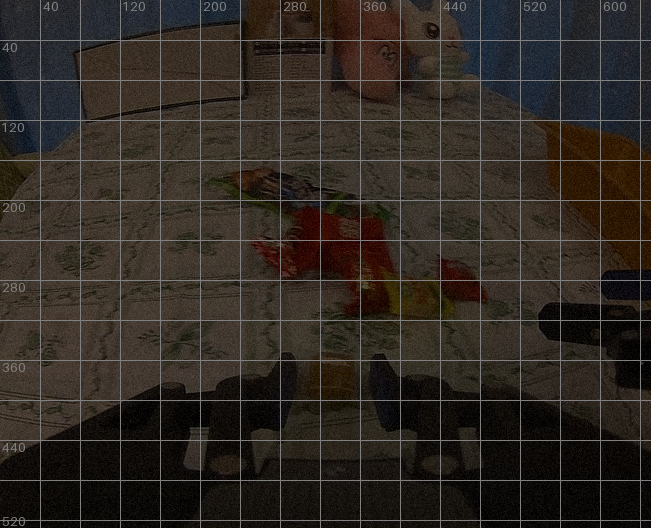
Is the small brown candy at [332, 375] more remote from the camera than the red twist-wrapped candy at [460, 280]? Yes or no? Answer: no
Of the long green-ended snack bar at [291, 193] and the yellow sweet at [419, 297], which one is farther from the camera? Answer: the long green-ended snack bar
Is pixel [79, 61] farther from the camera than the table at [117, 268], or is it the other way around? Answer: pixel [79, 61]
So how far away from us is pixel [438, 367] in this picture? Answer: about 18.0 cm
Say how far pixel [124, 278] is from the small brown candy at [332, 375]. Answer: about 16.0 cm
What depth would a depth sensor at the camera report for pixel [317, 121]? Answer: about 42.1 cm
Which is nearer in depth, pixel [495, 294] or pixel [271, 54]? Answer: pixel [495, 294]
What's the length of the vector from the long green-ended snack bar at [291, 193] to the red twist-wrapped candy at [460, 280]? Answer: about 13.8 cm
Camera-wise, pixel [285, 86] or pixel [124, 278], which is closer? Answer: pixel [124, 278]
